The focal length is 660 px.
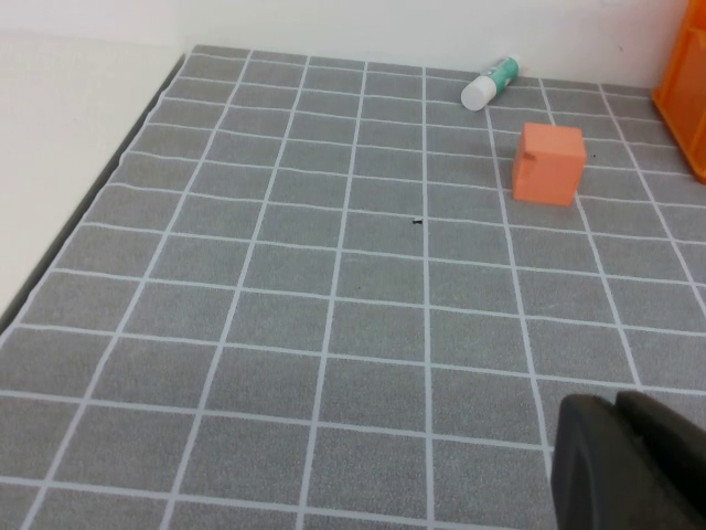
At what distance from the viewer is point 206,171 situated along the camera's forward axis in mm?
448

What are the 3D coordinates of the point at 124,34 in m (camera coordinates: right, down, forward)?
(-0.201, -0.214, 0.601)

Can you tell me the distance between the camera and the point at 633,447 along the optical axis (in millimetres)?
91

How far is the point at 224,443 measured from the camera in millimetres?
285

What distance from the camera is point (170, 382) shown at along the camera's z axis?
1.012ft

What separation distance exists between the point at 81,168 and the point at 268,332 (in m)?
0.198

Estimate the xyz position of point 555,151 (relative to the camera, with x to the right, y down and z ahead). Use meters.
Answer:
(0.127, -0.076, 0.413)

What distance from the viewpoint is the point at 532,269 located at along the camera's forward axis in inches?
15.13

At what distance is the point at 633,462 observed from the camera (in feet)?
0.286

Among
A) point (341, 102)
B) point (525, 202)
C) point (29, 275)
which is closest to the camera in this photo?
point (29, 275)

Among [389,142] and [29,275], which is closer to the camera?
[29,275]

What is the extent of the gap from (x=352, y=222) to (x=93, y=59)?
31.0 centimetres

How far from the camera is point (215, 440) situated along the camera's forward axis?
286mm

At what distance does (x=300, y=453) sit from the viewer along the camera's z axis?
0.283 metres

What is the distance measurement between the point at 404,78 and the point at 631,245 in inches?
10.04

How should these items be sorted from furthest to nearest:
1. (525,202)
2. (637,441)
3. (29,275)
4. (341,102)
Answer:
(341,102) > (525,202) > (29,275) > (637,441)

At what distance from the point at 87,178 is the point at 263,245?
5.26 inches

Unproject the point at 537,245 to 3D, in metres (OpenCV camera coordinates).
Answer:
(0.114, -0.017, 0.402)

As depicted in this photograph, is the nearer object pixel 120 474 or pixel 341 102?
pixel 120 474

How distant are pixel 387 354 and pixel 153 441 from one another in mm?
115

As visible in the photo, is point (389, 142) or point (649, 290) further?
point (389, 142)

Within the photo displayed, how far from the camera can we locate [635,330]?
0.350 meters

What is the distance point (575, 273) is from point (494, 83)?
8.44 inches
